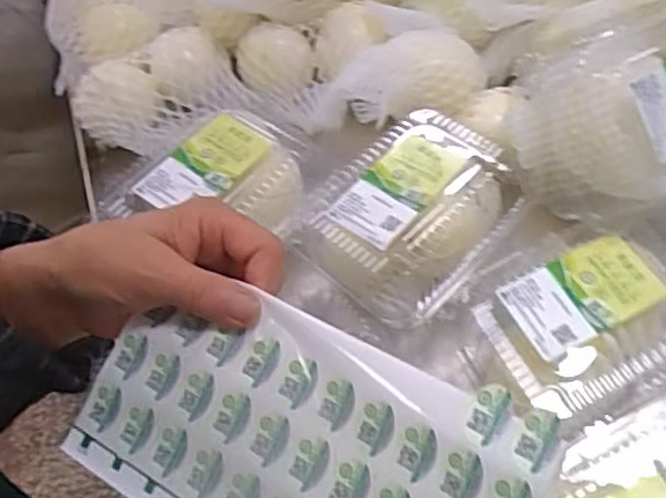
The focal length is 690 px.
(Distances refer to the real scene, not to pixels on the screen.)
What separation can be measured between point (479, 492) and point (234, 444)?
0.370 feet

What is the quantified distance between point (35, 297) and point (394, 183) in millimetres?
265

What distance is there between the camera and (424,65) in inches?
23.90

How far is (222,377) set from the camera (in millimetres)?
328

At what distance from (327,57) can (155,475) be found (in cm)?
45.1

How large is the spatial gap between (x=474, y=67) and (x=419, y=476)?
43.8 centimetres

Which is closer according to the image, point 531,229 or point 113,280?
point 113,280

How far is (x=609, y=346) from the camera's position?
0.432 m

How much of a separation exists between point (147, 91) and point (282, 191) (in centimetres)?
20.0

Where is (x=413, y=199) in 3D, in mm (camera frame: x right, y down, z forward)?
(60, -37, 511)

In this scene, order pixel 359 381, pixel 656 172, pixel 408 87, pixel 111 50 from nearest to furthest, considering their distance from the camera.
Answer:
pixel 359 381 < pixel 656 172 < pixel 408 87 < pixel 111 50

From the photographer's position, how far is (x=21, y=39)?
981 mm

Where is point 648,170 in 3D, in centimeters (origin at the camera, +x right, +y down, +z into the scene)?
(21.3, -5.3, 44.8)

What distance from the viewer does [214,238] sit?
1.134 ft

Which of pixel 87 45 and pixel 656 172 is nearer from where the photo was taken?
pixel 656 172

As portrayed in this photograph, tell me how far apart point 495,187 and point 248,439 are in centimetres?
28.2

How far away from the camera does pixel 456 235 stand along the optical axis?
1.635 ft

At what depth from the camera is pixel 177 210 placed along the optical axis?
34.8 cm

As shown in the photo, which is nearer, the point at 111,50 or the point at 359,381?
the point at 359,381

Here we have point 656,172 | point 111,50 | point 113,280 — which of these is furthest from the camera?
point 111,50

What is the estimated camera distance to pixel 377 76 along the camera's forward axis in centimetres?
61.5

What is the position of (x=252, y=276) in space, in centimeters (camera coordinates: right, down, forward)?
(-3.8, 1.3, 34.2)

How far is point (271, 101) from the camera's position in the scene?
2.260 feet
